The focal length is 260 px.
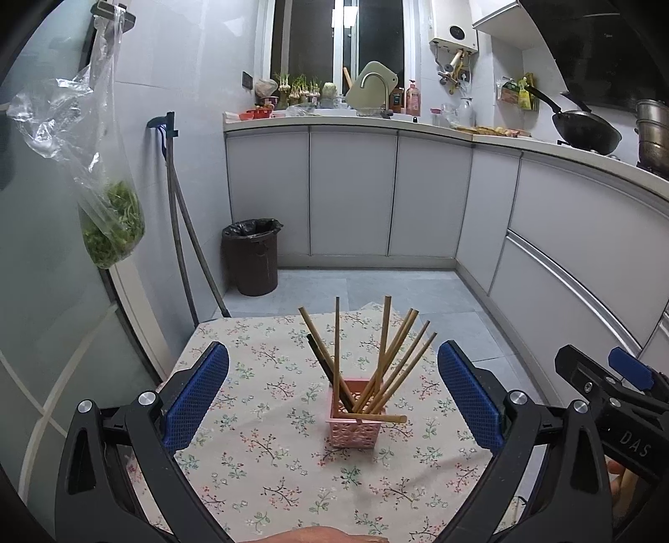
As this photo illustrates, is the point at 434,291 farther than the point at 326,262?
No

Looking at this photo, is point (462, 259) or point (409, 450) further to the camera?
point (462, 259)

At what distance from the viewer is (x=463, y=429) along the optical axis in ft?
1.12

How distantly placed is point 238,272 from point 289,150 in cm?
59.5

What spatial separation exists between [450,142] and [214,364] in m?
1.31

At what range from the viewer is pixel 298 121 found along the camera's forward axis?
985 mm

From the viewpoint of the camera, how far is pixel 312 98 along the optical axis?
140.9 cm

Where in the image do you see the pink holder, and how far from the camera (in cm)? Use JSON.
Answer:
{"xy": [356, 430], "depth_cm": 30.6}

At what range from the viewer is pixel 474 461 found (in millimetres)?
280

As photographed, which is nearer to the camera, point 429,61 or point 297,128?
point 297,128

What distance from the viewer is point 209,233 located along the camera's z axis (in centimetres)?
97.0

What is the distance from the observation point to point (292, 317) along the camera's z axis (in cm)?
60.0

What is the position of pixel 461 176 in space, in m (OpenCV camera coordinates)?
(0.637, -0.482, 1.122)

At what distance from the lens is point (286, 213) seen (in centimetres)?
121.4

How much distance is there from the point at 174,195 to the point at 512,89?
1.74m

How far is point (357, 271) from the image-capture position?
136.6 cm

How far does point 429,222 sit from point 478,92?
1068 mm

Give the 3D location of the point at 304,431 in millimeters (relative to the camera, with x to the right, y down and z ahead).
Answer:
(-50, 257, 359)
